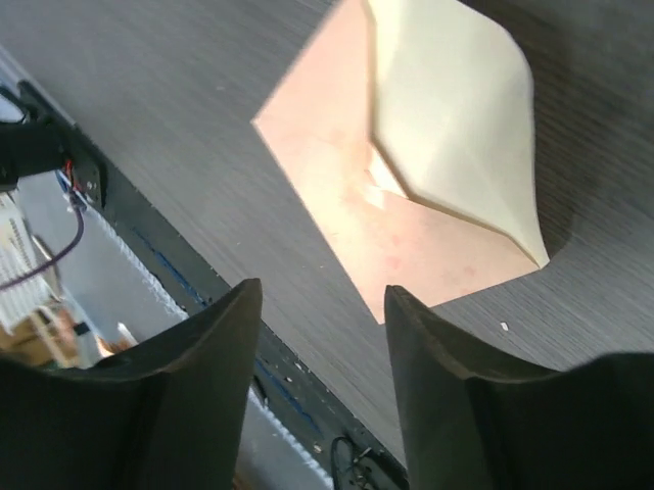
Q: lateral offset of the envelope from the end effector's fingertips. 4.8 centimeters right.
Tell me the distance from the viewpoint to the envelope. 20.9 centimeters.
